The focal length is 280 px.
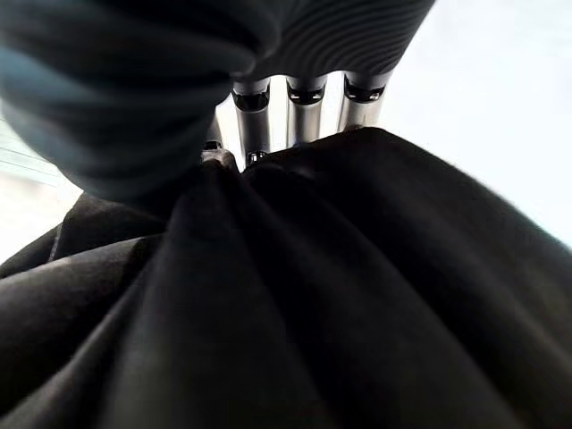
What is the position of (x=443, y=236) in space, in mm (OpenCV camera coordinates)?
(42, 2, 70)

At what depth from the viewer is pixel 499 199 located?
77 mm

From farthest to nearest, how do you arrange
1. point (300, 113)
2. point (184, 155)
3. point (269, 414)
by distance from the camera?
point (300, 113) → point (184, 155) → point (269, 414)

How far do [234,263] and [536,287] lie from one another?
67mm

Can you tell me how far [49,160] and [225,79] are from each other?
0.04 metres

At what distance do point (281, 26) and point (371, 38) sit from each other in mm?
26

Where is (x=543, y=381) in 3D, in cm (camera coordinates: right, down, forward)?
(4.8, 2.7, 4.9)

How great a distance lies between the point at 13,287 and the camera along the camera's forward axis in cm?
6.4

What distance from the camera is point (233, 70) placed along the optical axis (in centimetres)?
6.1

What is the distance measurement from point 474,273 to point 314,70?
6.8 cm

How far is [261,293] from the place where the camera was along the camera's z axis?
0.190ft

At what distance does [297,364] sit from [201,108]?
0.06 meters

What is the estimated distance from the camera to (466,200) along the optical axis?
0.08 metres

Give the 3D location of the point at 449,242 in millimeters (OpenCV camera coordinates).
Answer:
(43, 4, 69)

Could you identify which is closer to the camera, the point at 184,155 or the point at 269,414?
the point at 269,414

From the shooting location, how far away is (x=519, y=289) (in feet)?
0.20

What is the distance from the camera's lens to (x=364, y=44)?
7.5 centimetres

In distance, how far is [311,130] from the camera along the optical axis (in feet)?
0.44

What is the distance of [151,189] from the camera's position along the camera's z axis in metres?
0.07

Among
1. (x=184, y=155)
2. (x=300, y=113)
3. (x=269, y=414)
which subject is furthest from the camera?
(x=300, y=113)

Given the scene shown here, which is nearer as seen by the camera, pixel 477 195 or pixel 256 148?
pixel 477 195

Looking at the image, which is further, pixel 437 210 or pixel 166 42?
pixel 437 210

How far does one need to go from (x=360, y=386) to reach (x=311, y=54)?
0.08 m
